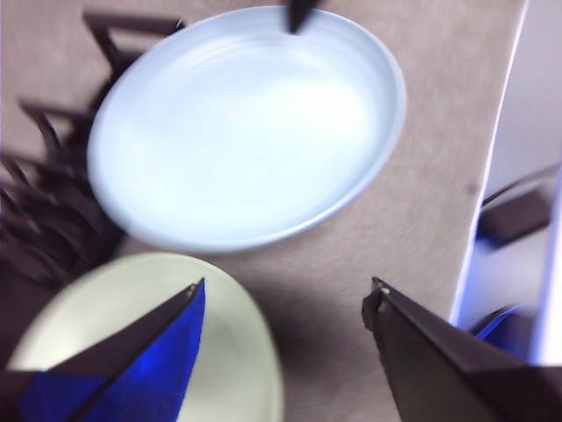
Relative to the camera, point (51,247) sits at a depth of 0.332 m.
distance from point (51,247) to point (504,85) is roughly 0.397 m
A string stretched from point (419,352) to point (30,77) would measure 0.576 m.
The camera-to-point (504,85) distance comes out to 0.331 m.
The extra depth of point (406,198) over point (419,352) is 0.209 m.
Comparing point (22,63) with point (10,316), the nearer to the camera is point (10,316).
